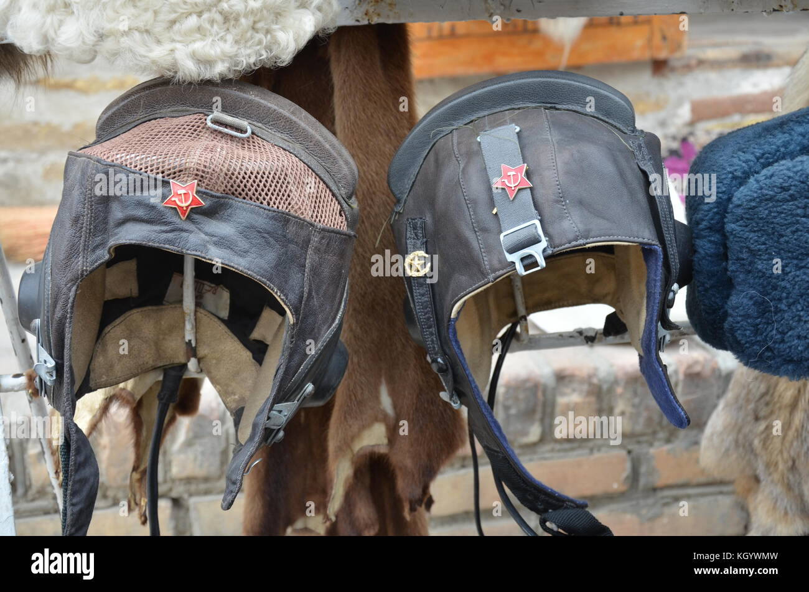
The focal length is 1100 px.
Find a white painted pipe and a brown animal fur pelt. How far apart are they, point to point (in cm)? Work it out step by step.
White painted pipe: at (190, 310), depth: about 93.5 cm
Brown animal fur pelt: at (386, 364), depth: about 96.0 cm
Gap across the image: about 17.3 cm
Depth gap = 96.0 - 93.5 = 2.5 cm
Straight-line distance = sqrt(gap across the image^2 + depth gap^2) = sqrt(17.3^2 + 2.5^2) = 17.5 cm
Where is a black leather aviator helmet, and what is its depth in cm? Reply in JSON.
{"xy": [537, 234], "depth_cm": 79.3}
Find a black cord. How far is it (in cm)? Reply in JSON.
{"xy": [472, 437], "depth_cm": 100.0}
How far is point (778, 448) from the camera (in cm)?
112.3
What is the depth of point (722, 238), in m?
0.870
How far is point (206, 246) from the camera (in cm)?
77.1
